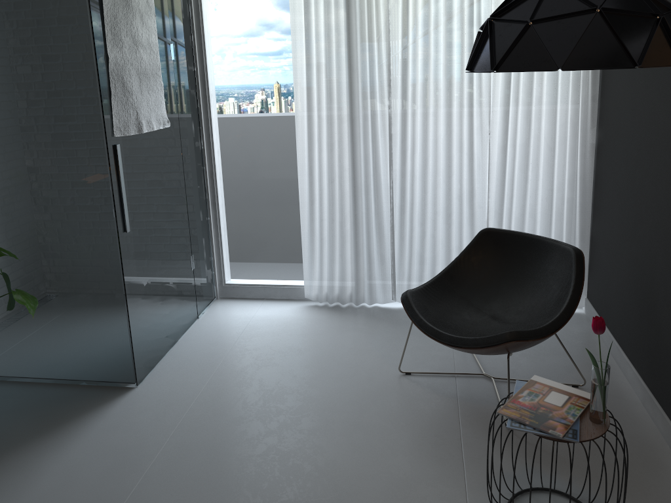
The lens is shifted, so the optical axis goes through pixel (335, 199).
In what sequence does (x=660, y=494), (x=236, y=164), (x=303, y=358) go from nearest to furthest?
1. (x=660, y=494)
2. (x=303, y=358)
3. (x=236, y=164)

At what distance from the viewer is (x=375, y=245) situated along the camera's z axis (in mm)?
3866

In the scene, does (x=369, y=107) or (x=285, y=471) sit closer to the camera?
(x=285, y=471)

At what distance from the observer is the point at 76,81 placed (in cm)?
270

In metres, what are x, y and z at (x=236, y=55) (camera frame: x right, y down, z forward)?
(-0.65, -0.96, 3.82)

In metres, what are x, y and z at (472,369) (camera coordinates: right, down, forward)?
(0.73, 0.90, 3.09)

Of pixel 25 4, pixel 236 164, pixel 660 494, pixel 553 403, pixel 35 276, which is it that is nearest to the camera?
pixel 553 403

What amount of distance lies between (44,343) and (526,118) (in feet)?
9.83

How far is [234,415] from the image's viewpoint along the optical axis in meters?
2.76

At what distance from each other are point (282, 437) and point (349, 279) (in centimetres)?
151

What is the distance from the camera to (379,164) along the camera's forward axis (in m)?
3.74

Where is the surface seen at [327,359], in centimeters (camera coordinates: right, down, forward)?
(-4, 90, 325)

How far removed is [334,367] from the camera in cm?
316

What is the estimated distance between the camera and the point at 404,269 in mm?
3861

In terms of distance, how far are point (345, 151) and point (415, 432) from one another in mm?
1813

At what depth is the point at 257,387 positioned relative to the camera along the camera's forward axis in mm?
2991

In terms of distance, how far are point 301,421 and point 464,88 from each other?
7.04 feet

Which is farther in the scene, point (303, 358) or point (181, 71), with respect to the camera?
point (181, 71)

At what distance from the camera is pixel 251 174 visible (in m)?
4.00

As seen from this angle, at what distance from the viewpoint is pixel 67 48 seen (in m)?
2.67

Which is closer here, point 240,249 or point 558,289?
point 558,289

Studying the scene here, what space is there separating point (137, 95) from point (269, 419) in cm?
176

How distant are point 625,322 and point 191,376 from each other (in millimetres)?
2298
